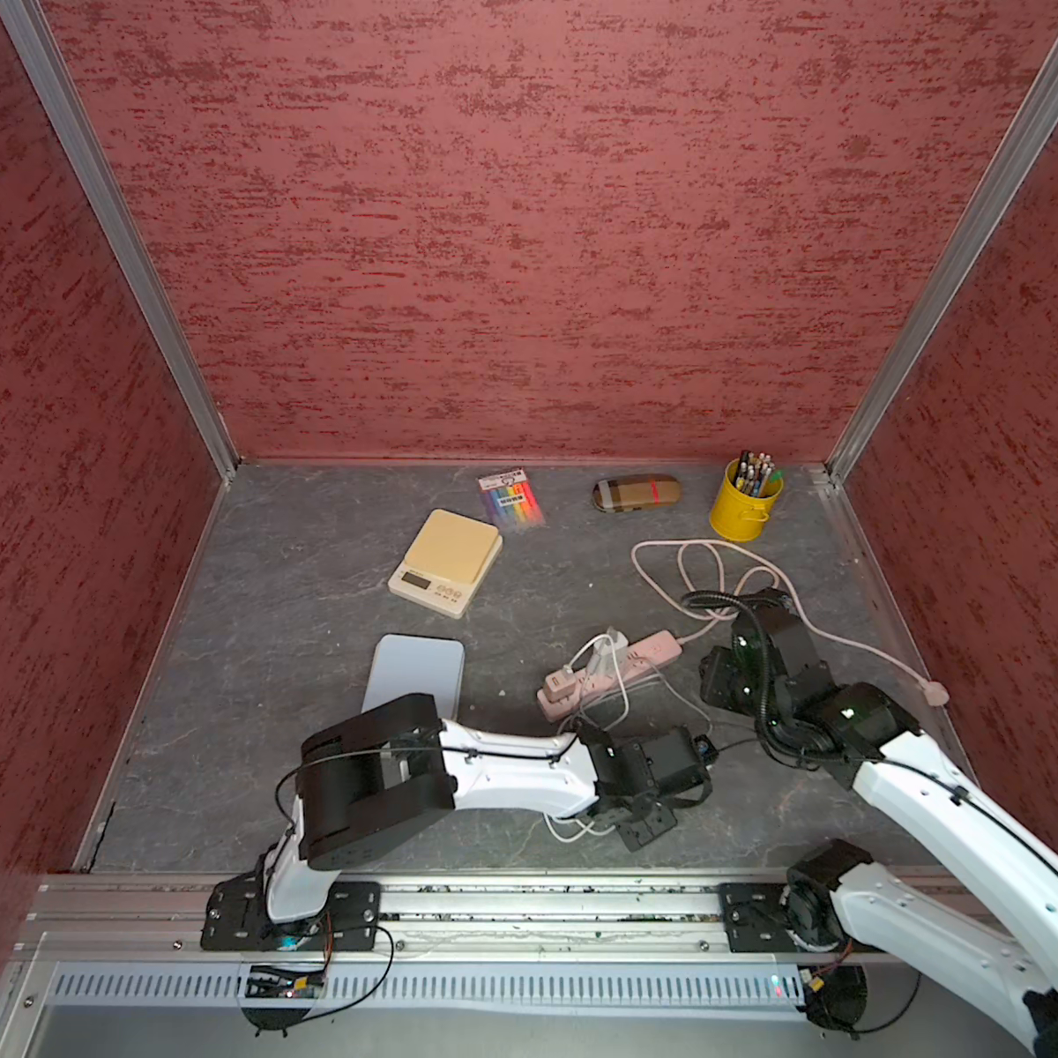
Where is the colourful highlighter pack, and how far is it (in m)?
(510, 499), 1.157 m
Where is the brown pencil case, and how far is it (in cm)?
(615, 493), 114.8 cm
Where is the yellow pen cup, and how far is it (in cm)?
(750, 482), 100.1 cm
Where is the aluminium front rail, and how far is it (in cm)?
(421, 916), 76.7 cm
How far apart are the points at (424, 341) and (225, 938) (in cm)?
86.3
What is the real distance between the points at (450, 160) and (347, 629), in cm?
68.8
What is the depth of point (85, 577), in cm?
85.0
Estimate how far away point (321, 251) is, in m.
0.937
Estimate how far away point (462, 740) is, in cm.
50.8
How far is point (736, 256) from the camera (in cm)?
93.9
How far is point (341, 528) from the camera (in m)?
1.137
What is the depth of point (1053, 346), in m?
0.789
